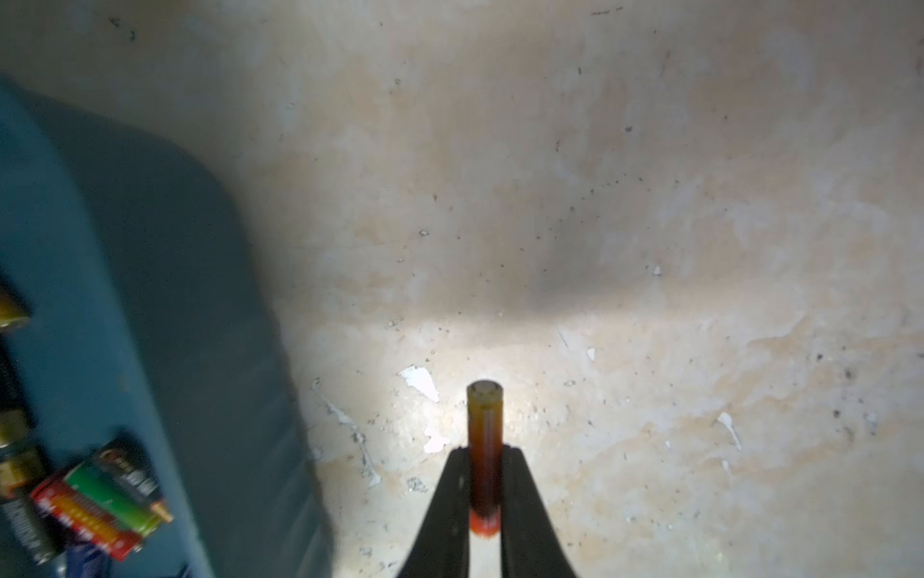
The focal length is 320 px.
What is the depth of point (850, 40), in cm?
12.4
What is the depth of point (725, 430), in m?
0.149
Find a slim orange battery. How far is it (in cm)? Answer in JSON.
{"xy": [485, 392], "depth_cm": 8.2}
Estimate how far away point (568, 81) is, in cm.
12.7
